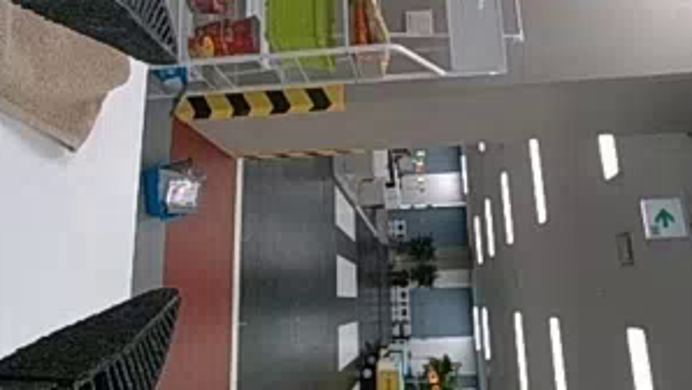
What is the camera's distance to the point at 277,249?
4.169 m

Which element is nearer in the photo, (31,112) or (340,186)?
(31,112)

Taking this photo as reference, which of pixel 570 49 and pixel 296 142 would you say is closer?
pixel 570 49

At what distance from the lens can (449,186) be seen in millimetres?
13621

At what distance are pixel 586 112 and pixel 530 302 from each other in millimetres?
5649

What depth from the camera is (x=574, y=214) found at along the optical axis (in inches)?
200.28

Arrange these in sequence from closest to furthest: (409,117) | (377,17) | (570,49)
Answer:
(377,17), (570,49), (409,117)

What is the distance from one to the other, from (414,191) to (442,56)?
11657 millimetres

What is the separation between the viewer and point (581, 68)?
6.966 ft

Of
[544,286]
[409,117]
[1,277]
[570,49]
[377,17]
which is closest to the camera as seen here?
[1,277]

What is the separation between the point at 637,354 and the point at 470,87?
2.753 meters

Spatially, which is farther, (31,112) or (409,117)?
(409,117)

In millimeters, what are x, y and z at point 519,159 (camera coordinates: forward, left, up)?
(7591, -2664, 555)

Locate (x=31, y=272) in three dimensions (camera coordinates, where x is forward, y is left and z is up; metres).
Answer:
(0.424, 0.255, -0.063)

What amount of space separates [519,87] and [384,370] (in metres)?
7.343

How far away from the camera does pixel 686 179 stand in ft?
9.435

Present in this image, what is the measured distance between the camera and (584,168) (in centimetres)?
471.0

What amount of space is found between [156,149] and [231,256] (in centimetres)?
110.5

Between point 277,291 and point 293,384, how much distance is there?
3.071ft

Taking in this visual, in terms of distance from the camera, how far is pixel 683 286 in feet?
9.847

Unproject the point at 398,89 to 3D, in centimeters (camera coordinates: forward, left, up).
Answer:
(226.7, -24.0, 48.1)

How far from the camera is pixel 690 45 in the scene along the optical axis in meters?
2.071

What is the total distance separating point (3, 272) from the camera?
0.398m
